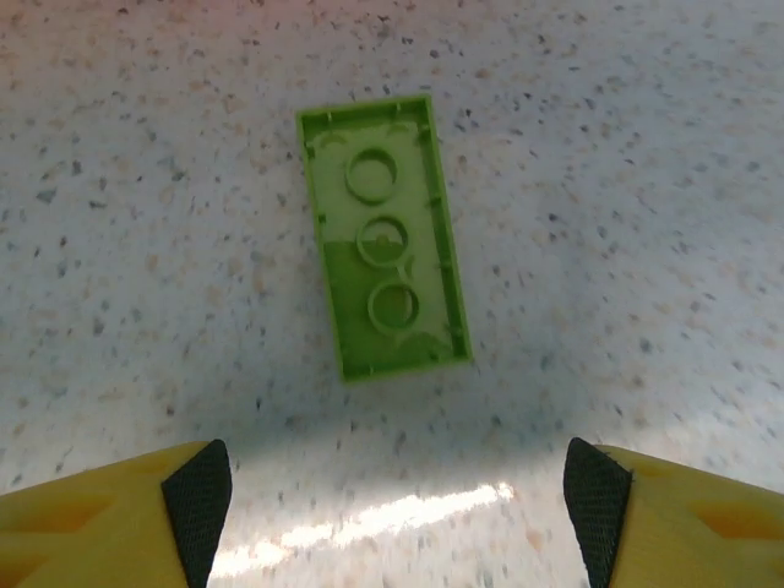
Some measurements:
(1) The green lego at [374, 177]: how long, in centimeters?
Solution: About 6 cm.
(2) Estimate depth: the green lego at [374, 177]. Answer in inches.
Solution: About 4 in.
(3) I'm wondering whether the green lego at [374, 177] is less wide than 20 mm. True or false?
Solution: False.
